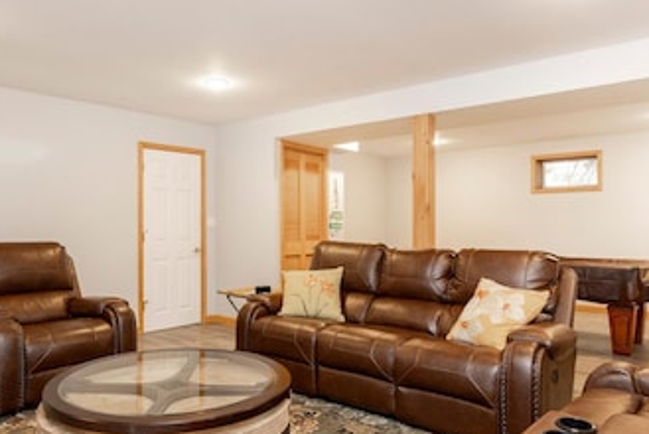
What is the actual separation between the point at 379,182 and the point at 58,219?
227 inches

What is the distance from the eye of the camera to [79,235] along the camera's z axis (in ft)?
16.7

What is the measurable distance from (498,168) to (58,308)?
255 inches

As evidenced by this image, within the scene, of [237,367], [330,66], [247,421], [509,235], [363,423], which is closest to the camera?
[247,421]

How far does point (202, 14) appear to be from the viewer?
307 centimetres

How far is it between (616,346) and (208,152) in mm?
4748

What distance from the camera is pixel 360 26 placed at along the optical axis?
3346 millimetres

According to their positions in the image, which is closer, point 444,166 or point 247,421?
point 247,421

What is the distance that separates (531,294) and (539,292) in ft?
0.23

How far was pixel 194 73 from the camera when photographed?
13.9ft

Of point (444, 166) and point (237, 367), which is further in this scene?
point (444, 166)

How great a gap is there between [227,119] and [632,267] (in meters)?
4.33

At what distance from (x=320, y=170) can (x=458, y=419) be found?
4.48 m

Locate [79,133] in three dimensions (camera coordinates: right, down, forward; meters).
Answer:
(-2.44, -0.83, 5.09)

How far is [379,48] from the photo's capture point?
12.4ft

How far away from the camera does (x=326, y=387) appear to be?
342cm

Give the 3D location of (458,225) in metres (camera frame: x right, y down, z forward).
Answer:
(2.09, 0.15, 8.54)

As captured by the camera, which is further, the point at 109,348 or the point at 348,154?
the point at 348,154

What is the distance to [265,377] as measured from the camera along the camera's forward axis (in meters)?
2.37

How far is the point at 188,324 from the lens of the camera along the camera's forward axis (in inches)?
238

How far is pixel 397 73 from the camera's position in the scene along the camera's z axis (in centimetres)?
442

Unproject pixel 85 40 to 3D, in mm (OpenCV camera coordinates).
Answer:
(-1589, -1163, 3416)

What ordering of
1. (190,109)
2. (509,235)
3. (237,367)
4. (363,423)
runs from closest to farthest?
(237,367), (363,423), (190,109), (509,235)
